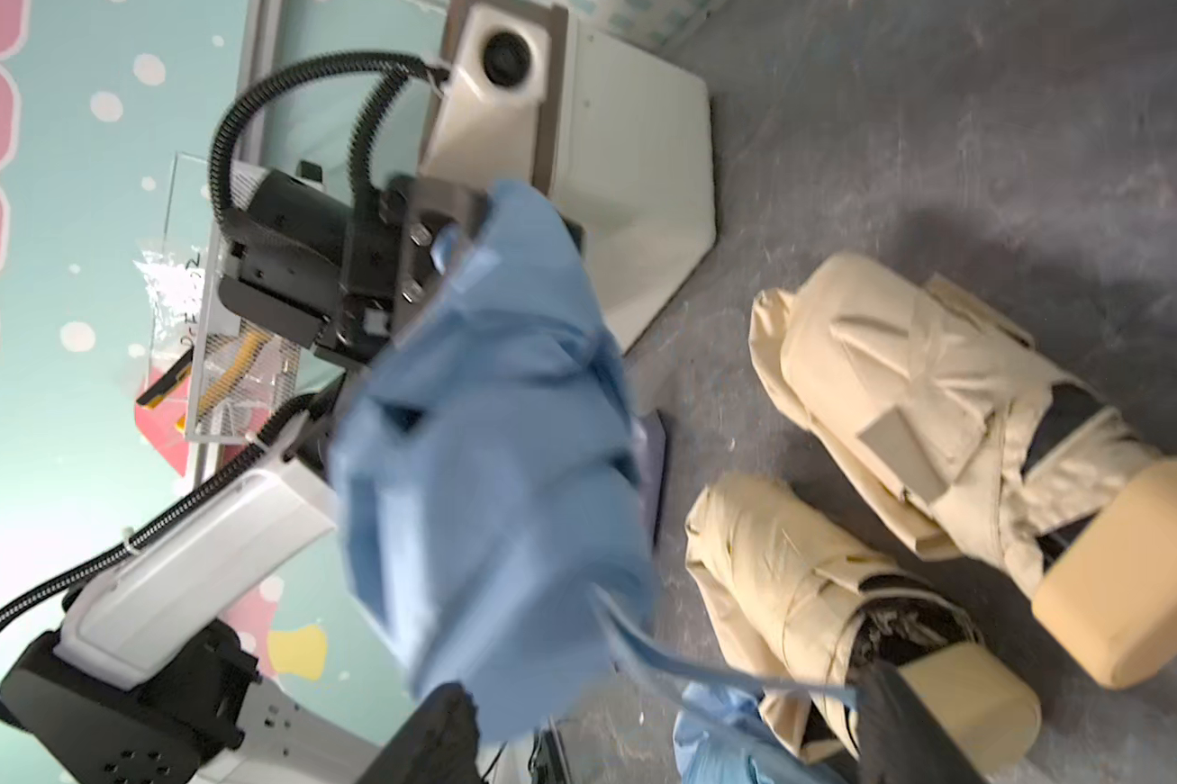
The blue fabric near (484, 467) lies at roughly 11.5 centimetres from the camera.
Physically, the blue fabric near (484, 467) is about 9.6 centimetres in length.
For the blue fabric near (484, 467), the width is 6.1 centimetres.
